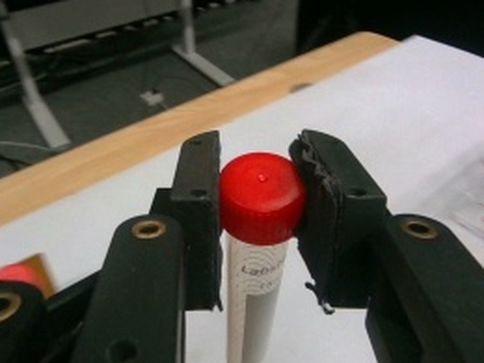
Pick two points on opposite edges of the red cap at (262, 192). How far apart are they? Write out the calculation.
Real span ≈ 2.0 cm
Opposite edges: (262, 153), (262, 244)
Span in pixels = 244 − 153 = 91 px
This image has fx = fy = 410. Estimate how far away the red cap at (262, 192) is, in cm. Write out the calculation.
Distance = focal length × real span ÷ span in pixels = 410 × 2.0 ÷ 91 = 9.0 cm
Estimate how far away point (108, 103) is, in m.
1.688
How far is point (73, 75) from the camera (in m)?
1.903
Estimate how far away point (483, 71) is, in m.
0.575
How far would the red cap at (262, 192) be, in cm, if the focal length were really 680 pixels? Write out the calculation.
Distance = focal length × real span ÷ span in pixels = 680 × 2.0 ÷ 91 = 14.9 cm
